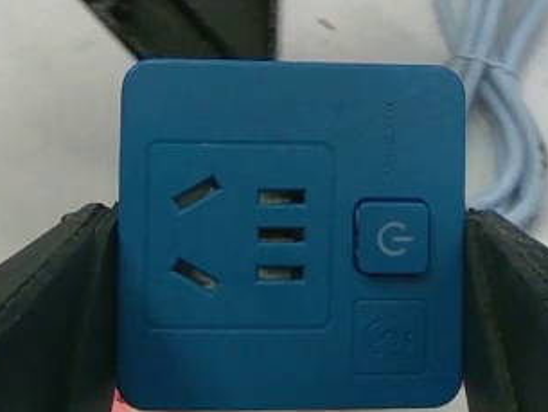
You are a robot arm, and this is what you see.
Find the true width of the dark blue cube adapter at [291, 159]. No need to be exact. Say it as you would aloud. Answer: Six centimetres
